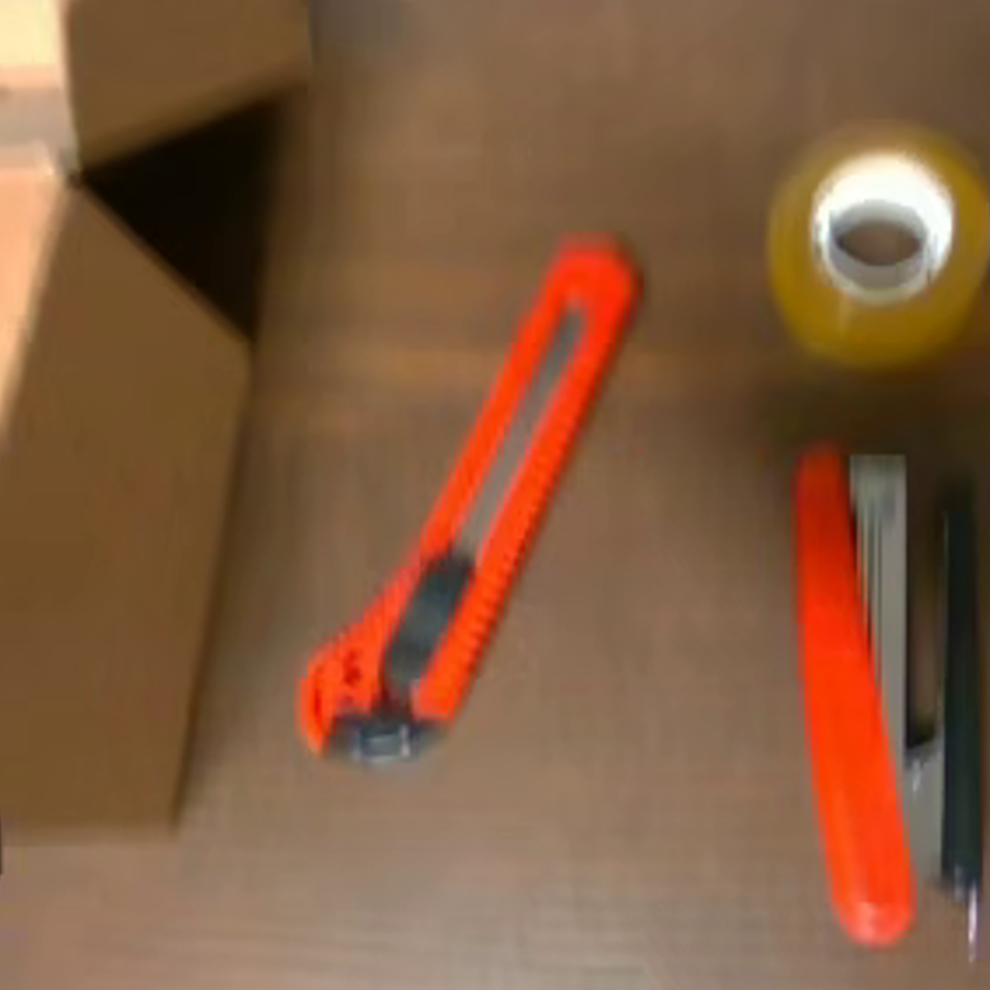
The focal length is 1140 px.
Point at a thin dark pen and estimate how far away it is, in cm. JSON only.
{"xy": [956, 701], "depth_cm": 25.6}
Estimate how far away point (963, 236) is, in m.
0.277
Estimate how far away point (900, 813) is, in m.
0.239
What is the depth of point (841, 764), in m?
0.244
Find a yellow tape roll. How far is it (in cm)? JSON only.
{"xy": [883, 239], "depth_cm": 29.6}
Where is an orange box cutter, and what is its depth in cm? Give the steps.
Position in the image: (481, 501)
Endpoints: (342, 757), (635, 268)
Apparent span = √((635 − 342)² + (757 − 268)²) = 570 px
Real span ≈ 14.7 cm
Depth = focal length × real span ÷ apparent span = 1140 × 14.7 ÷ 570 = 29.4 cm
